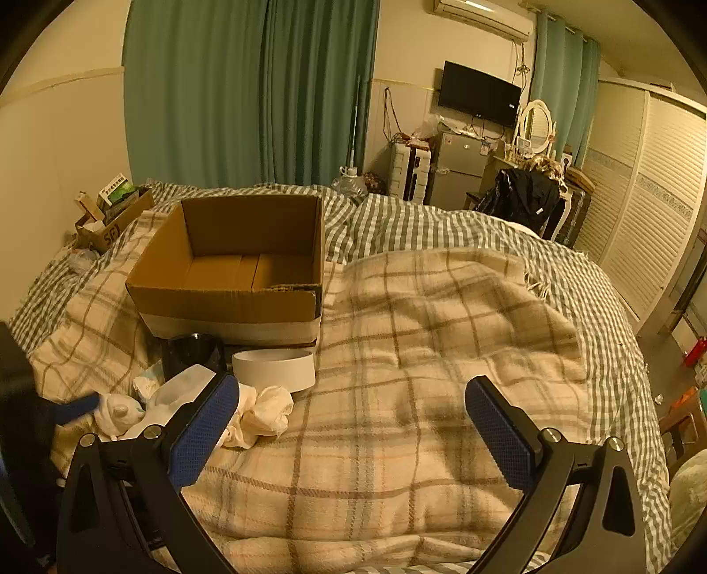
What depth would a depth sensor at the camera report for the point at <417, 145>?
1.719 m
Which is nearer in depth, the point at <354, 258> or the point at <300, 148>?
the point at <354, 258>
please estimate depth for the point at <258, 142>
2.036 m
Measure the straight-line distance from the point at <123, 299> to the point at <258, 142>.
2.283 m
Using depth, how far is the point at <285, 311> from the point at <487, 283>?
0.240 m
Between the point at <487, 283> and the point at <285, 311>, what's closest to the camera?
the point at <285, 311>
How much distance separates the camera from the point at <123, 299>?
0.282 m
